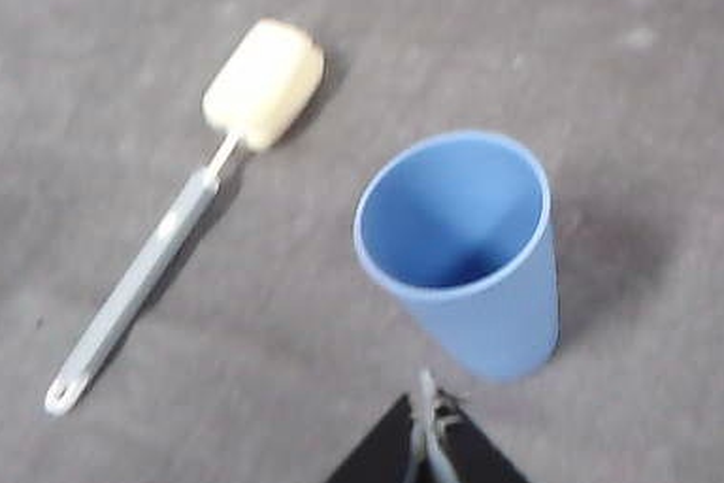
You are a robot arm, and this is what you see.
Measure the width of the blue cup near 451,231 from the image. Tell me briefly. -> Something like 7.7 centimetres.
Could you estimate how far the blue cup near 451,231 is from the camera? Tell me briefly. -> Approximately 40.8 centimetres.
